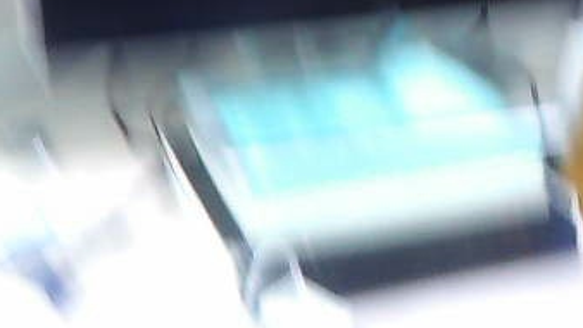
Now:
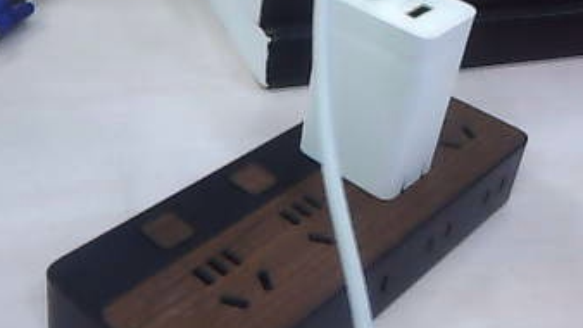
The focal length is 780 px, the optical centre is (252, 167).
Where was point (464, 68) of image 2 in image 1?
[387, 300]
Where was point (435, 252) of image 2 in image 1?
out of view
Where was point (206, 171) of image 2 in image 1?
out of view
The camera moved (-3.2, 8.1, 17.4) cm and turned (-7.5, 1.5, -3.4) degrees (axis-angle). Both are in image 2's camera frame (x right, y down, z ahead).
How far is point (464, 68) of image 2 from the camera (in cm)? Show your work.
Match in image 1: (387, 300)
Lens distortion: small
With the camera's turn undone = (387, 300) rotated by (7.5, -1.5, 3.4) degrees = (359, 203)
Parallax in y = 203 - 68 = 135 px
Pixels from centre = 203 - 167 = 36 px
Depth = (focal length × move down - pixels from centre × move ahead) / parallax = (780 × 8.1 - 36 × 17.4) / 135 = (6318 - 626.4) / 135 = 5691.6 / 135 = 42.2 cm
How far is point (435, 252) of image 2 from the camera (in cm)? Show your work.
Match in image 1: out of view, so can't triangulate
Depth ≈ 29.3 cm
